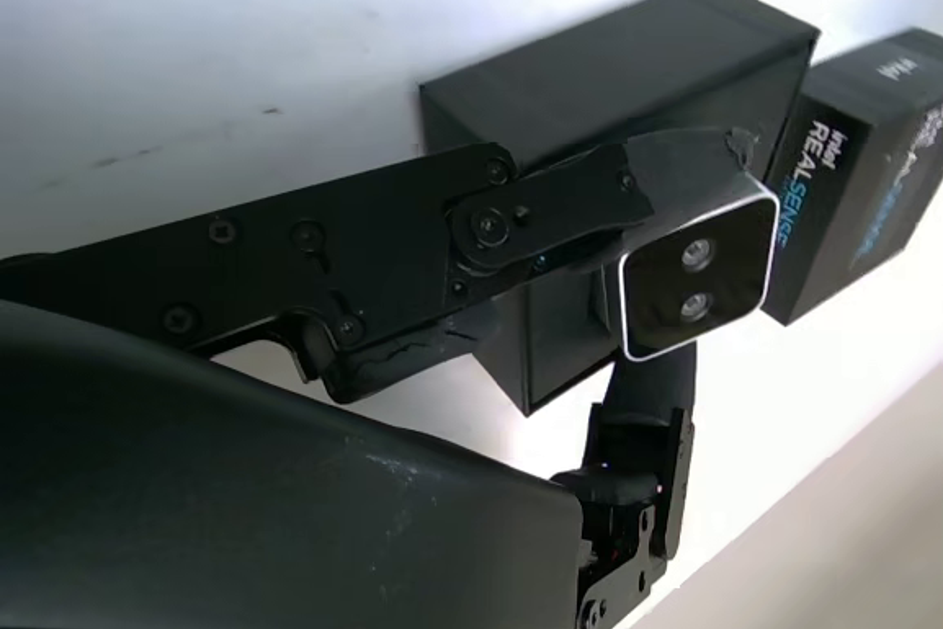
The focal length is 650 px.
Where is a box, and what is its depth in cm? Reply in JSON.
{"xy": [884, 115], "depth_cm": 20.3}
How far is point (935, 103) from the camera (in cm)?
21.5
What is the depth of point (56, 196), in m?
0.110
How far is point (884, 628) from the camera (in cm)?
87.2
